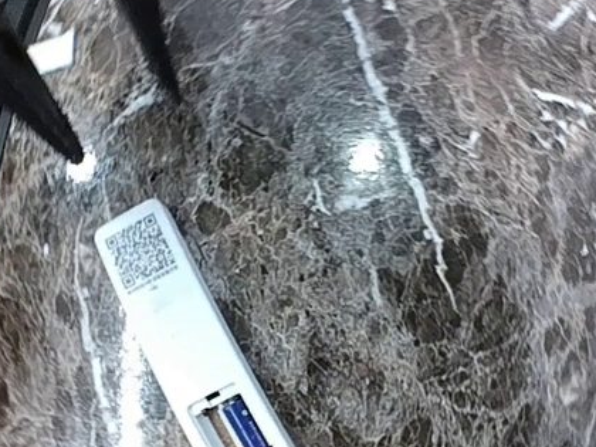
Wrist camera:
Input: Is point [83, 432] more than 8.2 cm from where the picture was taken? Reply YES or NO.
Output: YES
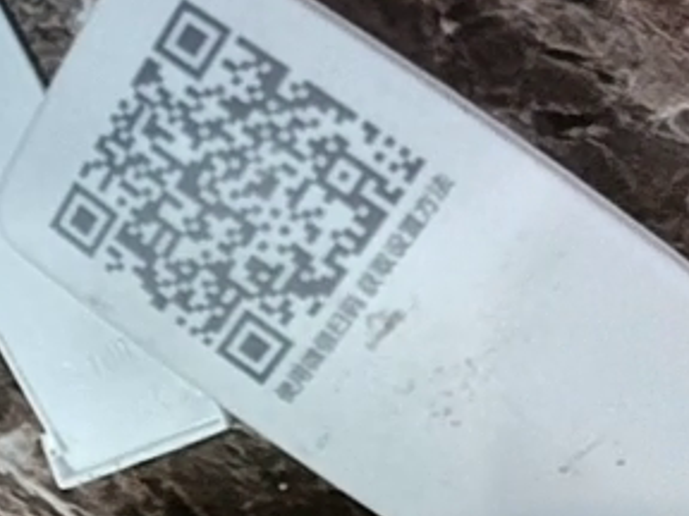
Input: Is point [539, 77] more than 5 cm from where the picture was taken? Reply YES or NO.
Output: YES
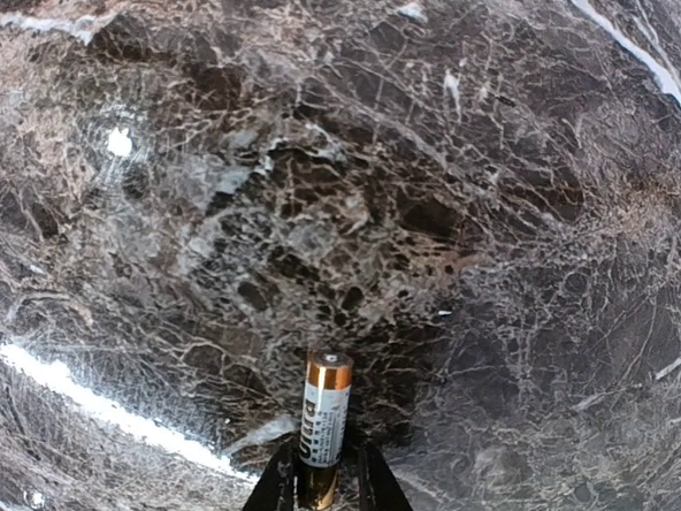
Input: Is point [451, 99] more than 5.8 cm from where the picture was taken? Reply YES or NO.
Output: YES
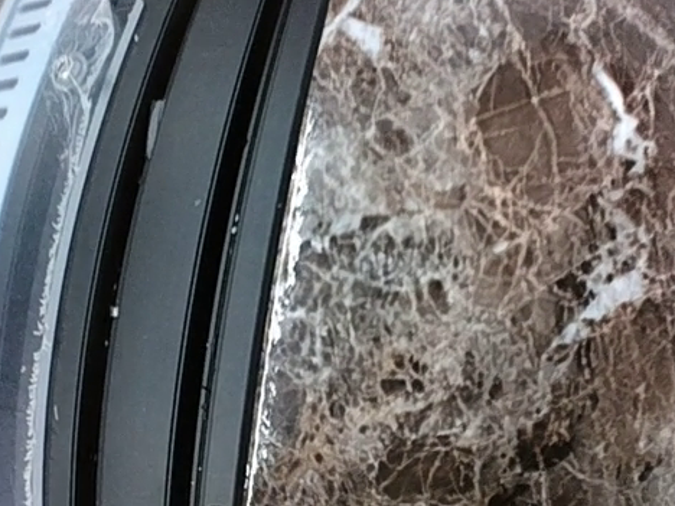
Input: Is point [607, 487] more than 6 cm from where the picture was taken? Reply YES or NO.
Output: YES
